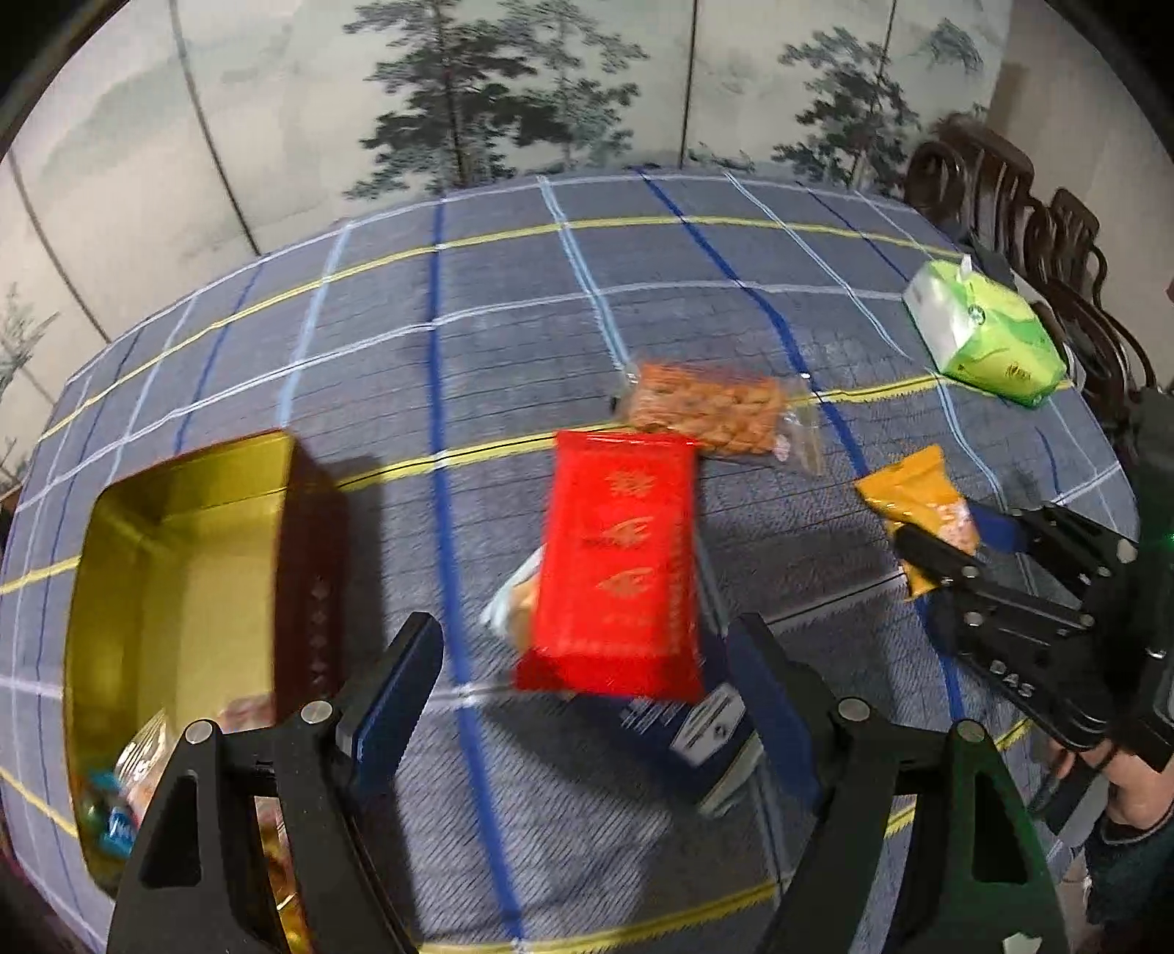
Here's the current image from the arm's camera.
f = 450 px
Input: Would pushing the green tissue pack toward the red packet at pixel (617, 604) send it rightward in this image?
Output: No
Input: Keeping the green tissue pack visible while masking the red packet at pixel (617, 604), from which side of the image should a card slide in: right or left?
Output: Left
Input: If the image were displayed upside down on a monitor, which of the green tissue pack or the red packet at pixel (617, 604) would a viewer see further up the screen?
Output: The red packet
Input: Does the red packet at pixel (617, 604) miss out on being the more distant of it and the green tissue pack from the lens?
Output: Yes
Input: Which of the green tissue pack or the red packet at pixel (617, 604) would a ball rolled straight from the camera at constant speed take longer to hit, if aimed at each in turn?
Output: The green tissue pack
